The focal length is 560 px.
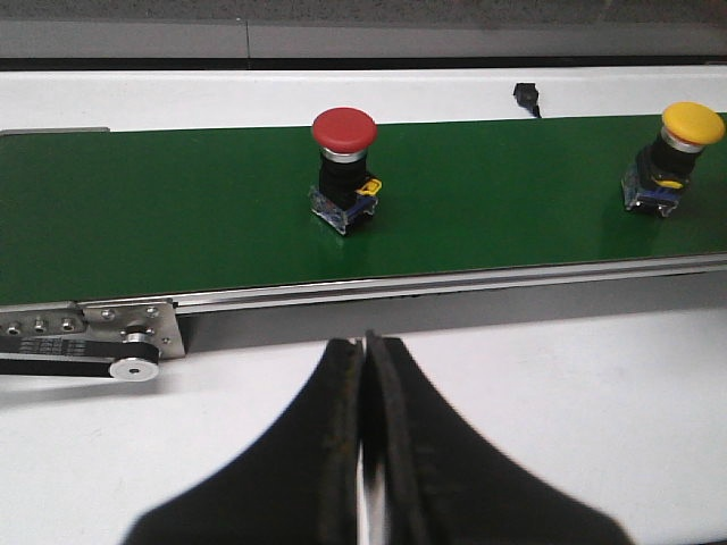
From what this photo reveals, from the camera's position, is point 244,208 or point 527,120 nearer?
point 244,208

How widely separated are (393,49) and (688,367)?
1.351ft

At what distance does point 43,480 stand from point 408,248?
256 millimetres

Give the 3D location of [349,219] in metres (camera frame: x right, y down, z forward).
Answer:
(-0.010, -0.018, 0.356)

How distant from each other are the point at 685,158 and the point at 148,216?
0.351 metres

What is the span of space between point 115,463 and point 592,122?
43.0cm

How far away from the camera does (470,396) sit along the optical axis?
380 millimetres

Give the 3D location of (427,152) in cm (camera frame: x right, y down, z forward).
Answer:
(4.8, -7.3, 42.7)

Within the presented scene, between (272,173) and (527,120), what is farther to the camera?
(527,120)

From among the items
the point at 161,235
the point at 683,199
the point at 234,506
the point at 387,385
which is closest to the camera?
the point at 234,506

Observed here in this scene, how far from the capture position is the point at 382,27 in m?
0.575

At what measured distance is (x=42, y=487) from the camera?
1.054ft

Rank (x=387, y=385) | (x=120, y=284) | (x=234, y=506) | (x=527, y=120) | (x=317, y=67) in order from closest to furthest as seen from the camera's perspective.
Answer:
(x=234, y=506), (x=387, y=385), (x=120, y=284), (x=527, y=120), (x=317, y=67)

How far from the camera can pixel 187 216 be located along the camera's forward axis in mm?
369

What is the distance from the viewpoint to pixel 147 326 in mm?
342

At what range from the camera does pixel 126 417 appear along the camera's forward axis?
351 mm

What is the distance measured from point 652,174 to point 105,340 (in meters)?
0.370

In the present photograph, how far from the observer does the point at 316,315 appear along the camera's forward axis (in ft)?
1.345

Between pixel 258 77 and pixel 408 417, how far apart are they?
1.806ft

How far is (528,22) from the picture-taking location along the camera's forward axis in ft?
1.928

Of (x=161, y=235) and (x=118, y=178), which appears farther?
(x=118, y=178)

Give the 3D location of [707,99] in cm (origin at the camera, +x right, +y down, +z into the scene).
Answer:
(38.2, -16.5, 62.6)

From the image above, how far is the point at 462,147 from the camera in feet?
1.422
